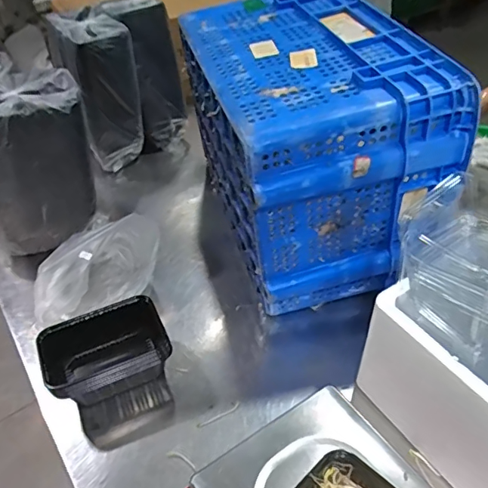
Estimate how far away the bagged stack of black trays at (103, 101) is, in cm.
113.6
